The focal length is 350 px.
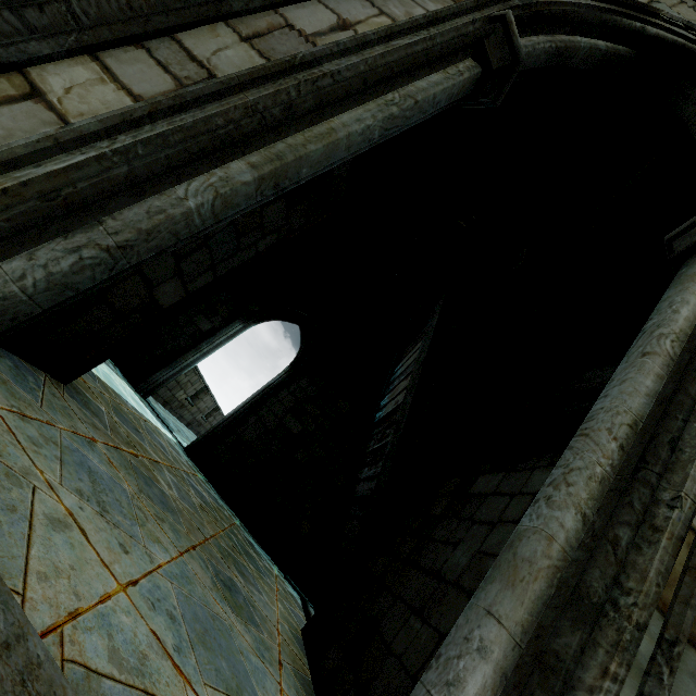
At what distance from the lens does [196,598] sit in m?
2.37

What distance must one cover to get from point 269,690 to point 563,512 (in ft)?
8.13

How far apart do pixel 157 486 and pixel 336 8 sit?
4118 millimetres

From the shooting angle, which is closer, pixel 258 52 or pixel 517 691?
pixel 517 691

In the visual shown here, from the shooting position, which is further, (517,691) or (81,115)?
(81,115)

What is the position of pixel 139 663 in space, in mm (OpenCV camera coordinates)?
(-832, 1262, 1391)

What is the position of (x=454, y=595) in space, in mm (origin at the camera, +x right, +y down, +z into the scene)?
(832, 1941, 2730)

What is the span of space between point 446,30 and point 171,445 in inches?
289

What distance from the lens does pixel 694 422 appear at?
1.17 metres

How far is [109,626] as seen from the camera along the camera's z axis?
1393mm

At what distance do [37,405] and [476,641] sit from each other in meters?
2.93

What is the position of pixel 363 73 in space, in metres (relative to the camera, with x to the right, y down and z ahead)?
(0.07, -1.23, 1.56)

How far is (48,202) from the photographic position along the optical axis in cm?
101

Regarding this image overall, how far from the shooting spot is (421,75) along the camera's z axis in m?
1.86

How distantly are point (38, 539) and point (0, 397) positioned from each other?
3.57ft

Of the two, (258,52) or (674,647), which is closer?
(674,647)

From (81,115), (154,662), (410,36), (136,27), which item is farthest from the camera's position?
(410,36)

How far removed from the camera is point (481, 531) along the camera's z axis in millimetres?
3180

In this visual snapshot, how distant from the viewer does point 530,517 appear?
1.14 m

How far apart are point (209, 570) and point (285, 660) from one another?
106 cm

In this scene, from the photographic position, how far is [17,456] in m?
1.72

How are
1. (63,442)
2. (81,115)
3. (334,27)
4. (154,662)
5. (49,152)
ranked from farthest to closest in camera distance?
1. (63,442)
2. (334,27)
3. (154,662)
4. (81,115)
5. (49,152)

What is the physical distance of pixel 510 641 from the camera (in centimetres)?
91
